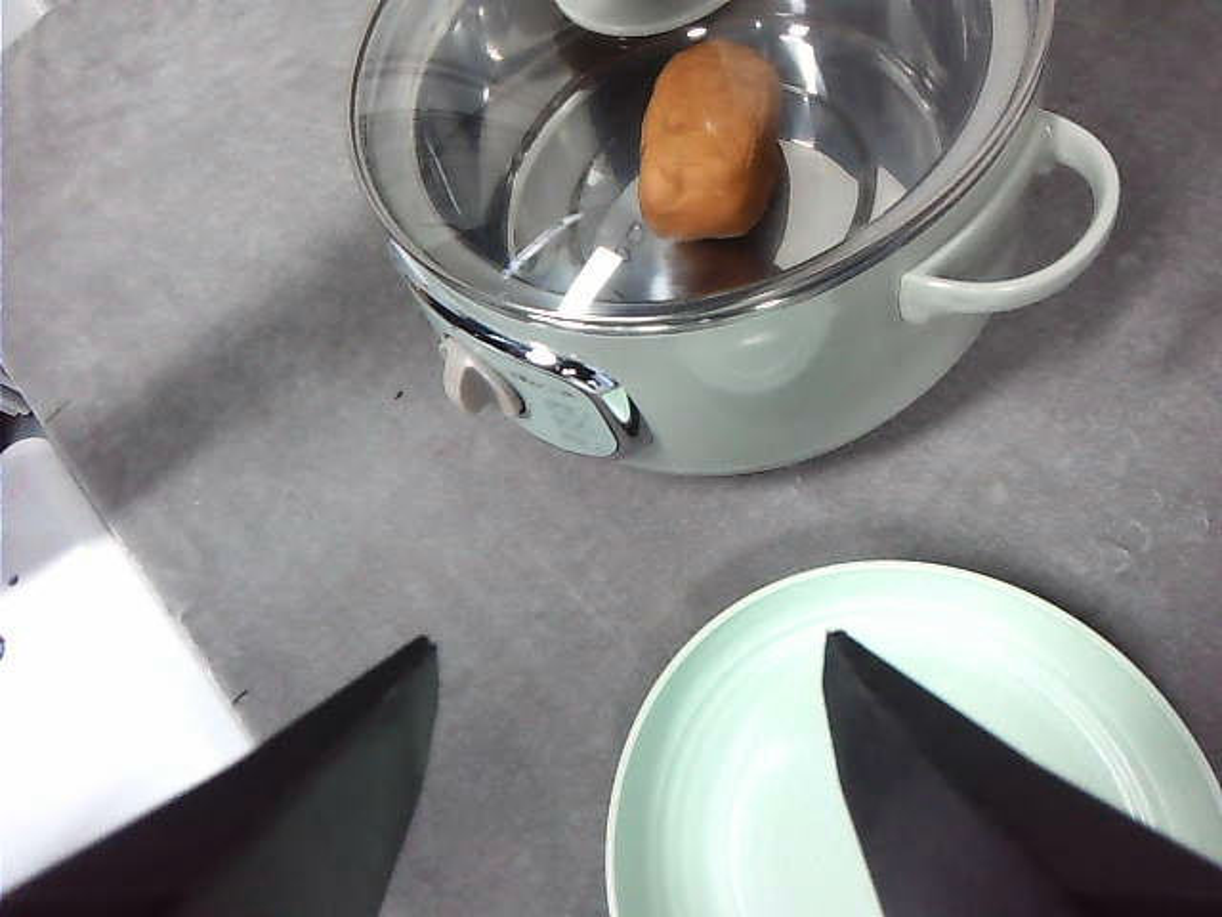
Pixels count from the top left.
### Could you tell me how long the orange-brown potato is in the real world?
approximately 79 mm

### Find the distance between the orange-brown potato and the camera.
approximately 327 mm

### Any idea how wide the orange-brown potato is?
approximately 53 mm

